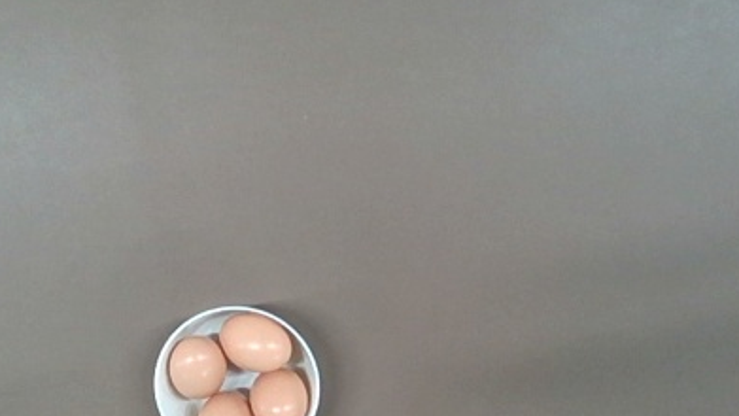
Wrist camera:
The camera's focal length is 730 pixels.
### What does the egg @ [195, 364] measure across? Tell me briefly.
The egg @ [195, 364]: about 1.6 inches.

